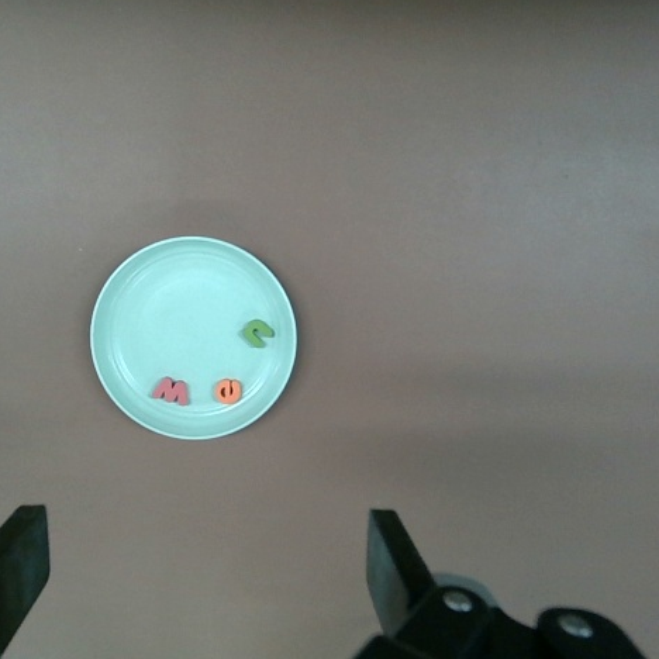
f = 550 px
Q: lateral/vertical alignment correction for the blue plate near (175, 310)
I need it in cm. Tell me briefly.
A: The move is 5.8 centimetres left and 2.8 centimetres up.
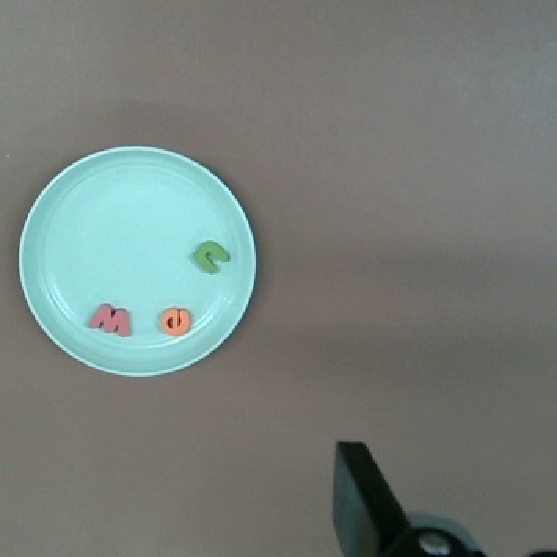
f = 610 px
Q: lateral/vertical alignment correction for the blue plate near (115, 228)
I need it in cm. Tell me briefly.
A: The move is 6.0 centimetres left and 2.3 centimetres up.
